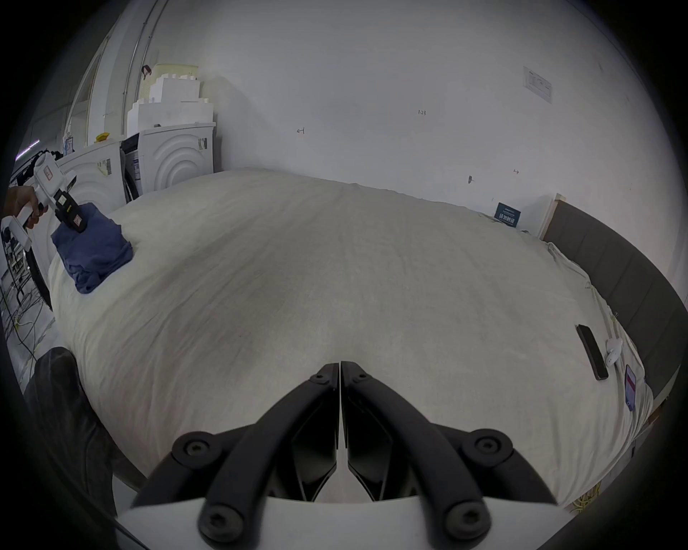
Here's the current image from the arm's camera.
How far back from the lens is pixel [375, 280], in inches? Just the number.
12.2

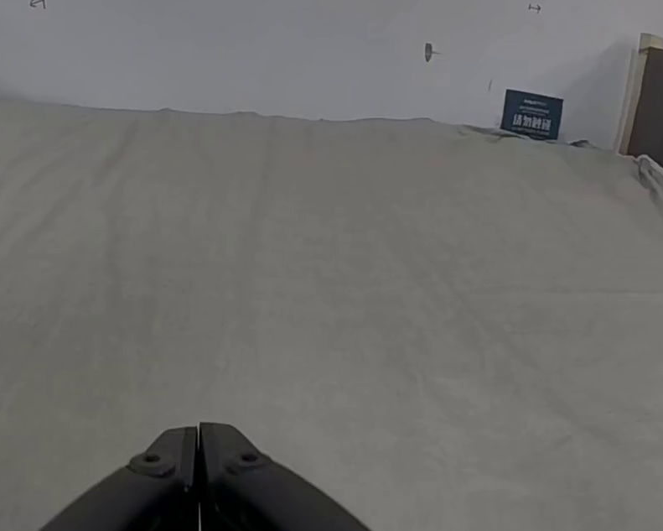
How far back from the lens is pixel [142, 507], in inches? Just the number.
2.6

